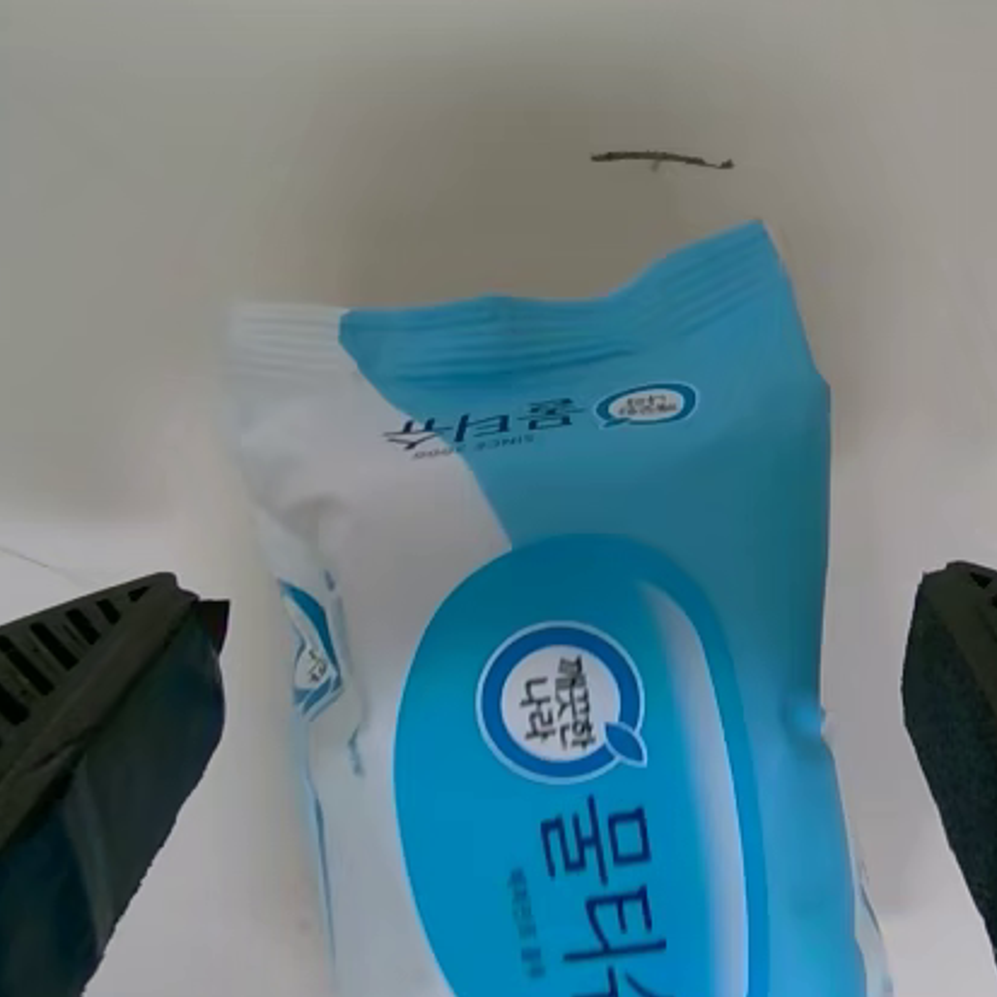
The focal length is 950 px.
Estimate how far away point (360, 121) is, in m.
0.145
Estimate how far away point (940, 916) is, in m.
0.185
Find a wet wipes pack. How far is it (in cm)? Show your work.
Pixel: (544, 515)
Opposite edges: (298, 751), (817, 665)
Size in the image = sqrt((817 - 298)**2 + (751 - 665)**2) = 526 px
Real size ~ 6.7 cm
Depth = focal length * real size / size in the image = 950 * 6.7 / 526 = 12.1 cm
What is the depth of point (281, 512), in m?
0.116
